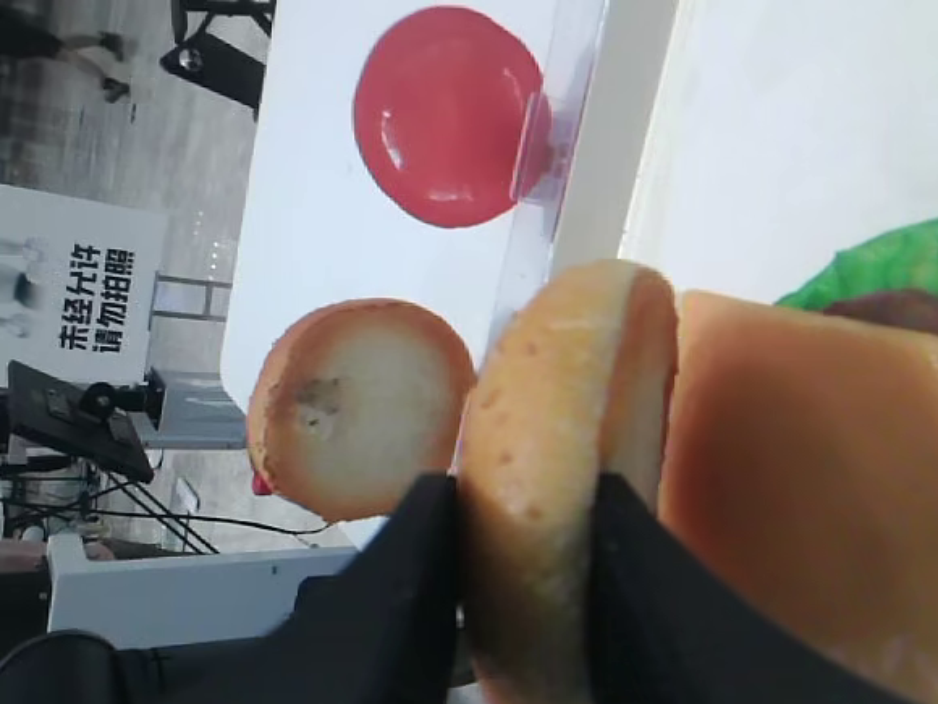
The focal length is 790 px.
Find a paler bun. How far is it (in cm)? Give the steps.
Pixel: (364, 384)
Edge pixels: (321, 517), (394, 299)
Apparent size = √((394 - 321)² + (517 - 299)²) = 230 px
Actual size ≈ 9.1 cm
Depth = focal length · actual size / apparent size = 790 · 9.1 / 230 = 31.3 cm
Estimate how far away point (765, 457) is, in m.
0.17
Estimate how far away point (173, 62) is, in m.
1.94
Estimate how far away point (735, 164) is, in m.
0.25
